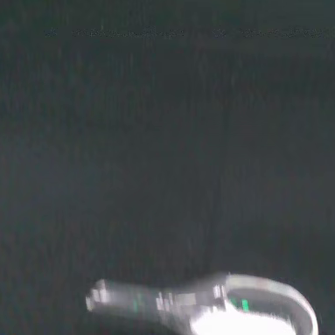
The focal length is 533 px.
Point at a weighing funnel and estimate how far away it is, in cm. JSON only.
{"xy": [219, 317], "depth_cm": 26.3}
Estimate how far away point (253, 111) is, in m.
0.448
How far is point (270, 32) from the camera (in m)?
0.598
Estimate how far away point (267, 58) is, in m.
0.541
